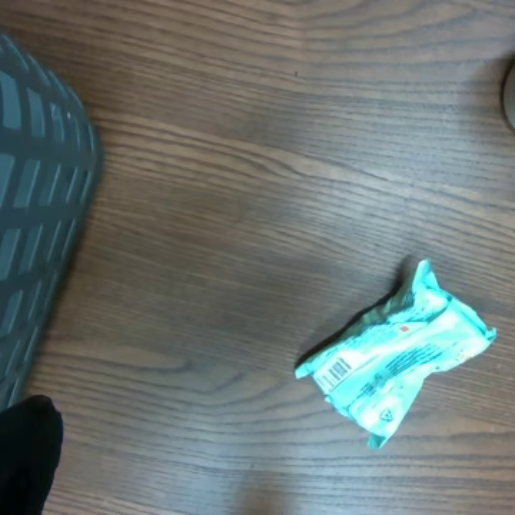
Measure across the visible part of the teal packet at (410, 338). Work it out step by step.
Physical size ≈ 11.2 cm
Edge pixels: (337, 409), (454, 298)
Size in the image = √((454 - 337)² + (409 - 298)²) = 161 px
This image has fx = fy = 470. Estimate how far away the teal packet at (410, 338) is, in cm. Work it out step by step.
Depth = focal length × physical size / size in the image = 470 × 11.2 / 161 = 32.7 cm
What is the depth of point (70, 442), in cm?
34.9
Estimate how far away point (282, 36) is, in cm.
31.5
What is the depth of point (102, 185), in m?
0.33
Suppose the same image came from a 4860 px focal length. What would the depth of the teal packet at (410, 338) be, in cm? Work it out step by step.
Depth = focal length × physical size / size in the image = 4860 × 11.2 / 161 = 338.1 cm
